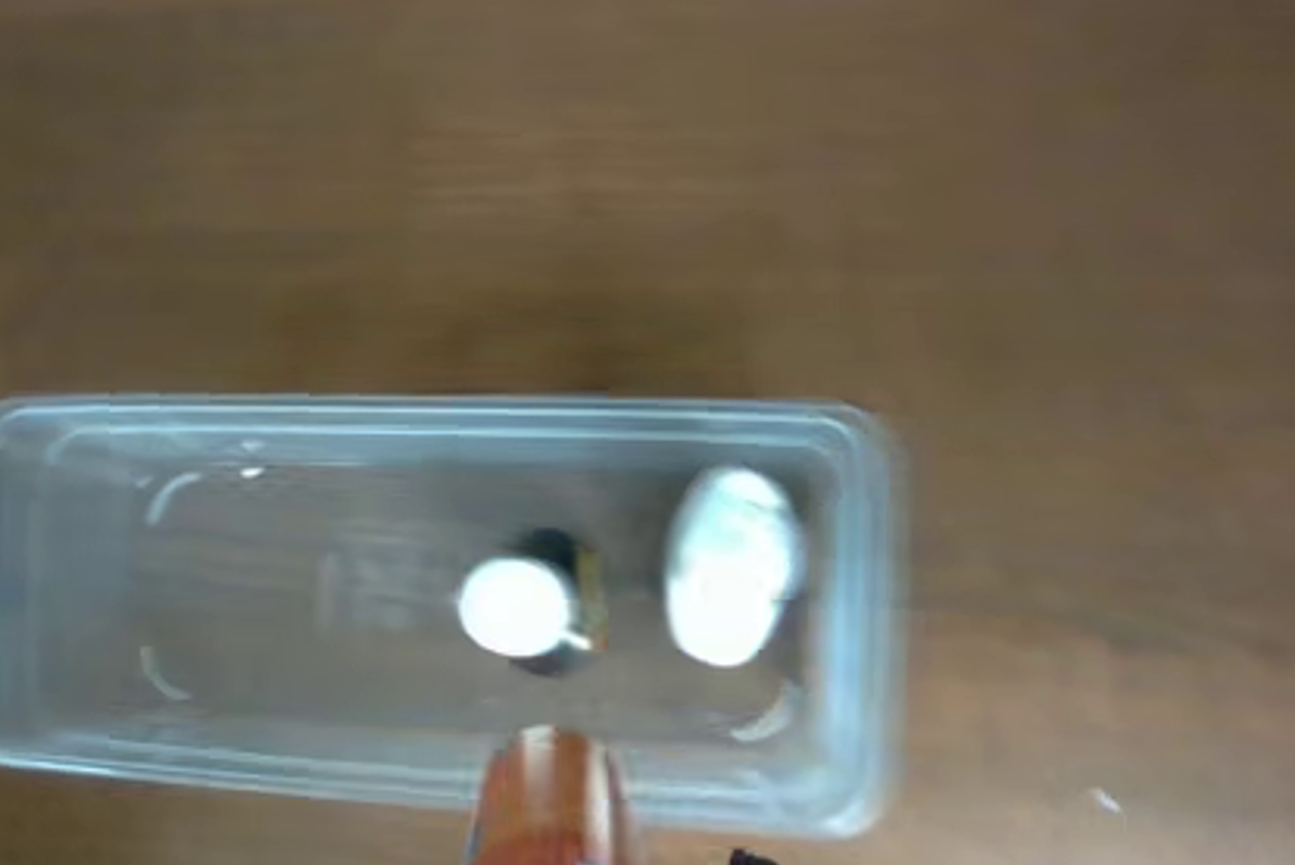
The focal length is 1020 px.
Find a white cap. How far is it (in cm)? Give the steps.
Location: (519, 604)
Opposite edges: (460, 607), (572, 607)
Apparent size = 572 - 460 = 112 px
Real size: about 3.5 cm
Distance = focal length * real size / apparent size = 1020 * 3.5 / 112 = 31.9 cm
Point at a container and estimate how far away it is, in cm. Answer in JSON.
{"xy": [219, 551], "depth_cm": 45.6}
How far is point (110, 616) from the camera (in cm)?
46.4
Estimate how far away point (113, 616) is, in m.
0.464
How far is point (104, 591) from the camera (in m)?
0.466
